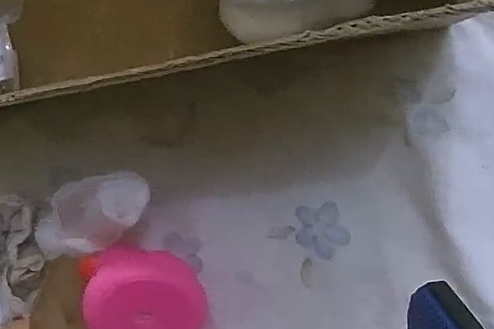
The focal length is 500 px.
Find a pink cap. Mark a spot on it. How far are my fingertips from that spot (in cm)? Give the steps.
Where the fingertips would meet: pixel (209, 283), depth ≈ 12.9 cm
Pink cap: pixel (143, 302), depth ≈ 17.5 cm
Ahead = object depth - fingertip depth = 17.5 - 12.9 = 4.6 cm
Right of the fingertips ≈ -2.4 cm
Down from the fingertips ≈ 2.1 cm
Straight-line distance = √(ahead² + right² + down²) = √(4.6² + (-2.4)² + 2.1²) = 5.6 cm
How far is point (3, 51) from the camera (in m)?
0.25
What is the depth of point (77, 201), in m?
0.19
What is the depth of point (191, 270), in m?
0.19
